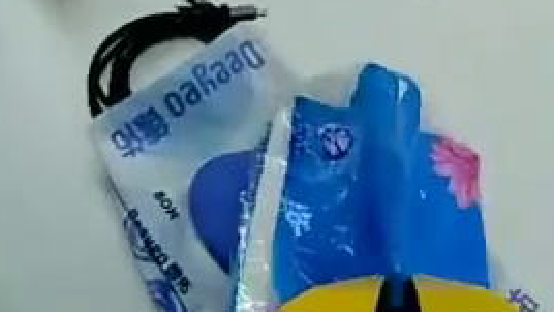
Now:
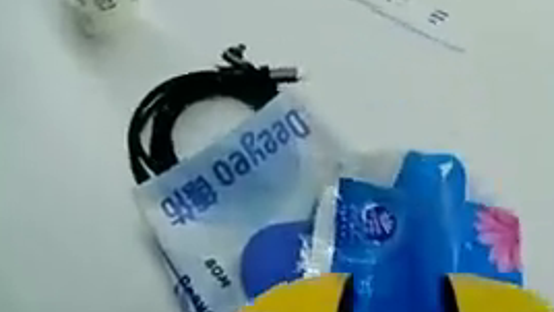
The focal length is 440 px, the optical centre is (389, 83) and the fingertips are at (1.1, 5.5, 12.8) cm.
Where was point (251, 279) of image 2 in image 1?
[199, 211]
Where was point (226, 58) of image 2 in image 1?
out of view
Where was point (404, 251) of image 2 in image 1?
[360, 172]
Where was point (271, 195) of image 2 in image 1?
[223, 126]
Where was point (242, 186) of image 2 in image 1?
[193, 117]
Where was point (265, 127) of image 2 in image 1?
[218, 57]
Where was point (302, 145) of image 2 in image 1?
[256, 76]
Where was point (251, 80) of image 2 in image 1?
[211, 19]
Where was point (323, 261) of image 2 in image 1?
[274, 184]
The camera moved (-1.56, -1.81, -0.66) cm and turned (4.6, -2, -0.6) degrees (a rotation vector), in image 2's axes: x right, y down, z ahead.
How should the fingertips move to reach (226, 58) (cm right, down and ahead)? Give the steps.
Same point in image 1: out of view, so can't triangulate
Depth by eye ≈ 30.9 cm
Right of the camera ≈ -12.0 cm
Down from the camera ≈ -1.8 cm
Offset = (right, down, depth) - fingertips = (-12.0, -1.8, 30.9) - (1.1, 5.5, 12.8) = (-13.1, -7.3, 18.1) cm
Between the fingers? no
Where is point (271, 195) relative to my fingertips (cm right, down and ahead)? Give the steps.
Same point in image 1: (223, 126)
Lens distortion: too large to triangulate
Depth by eye ≈ 21.7 cm
Right of the camera ≈ -6.1 cm
Down from the camera ≈ 5.8 cm
Offset = (right, down, depth) - fingertips = (-6.1, 5.8, 21.7) - (1.1, 5.5, 12.8) = (-7.2, 0.3, 8.9) cm
Between the fingers? no
